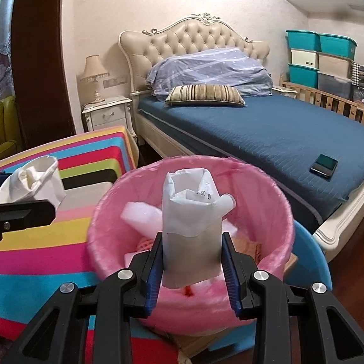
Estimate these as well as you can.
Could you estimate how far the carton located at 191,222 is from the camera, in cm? 8.4 centimeters
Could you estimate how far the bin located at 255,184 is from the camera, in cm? 25.7 centimeters
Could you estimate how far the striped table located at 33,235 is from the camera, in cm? 21.3 centimeters
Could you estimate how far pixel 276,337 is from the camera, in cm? 3.9 centimeters
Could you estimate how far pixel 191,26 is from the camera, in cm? 169.0 centimeters
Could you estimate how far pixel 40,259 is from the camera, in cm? 18.1 centimeters
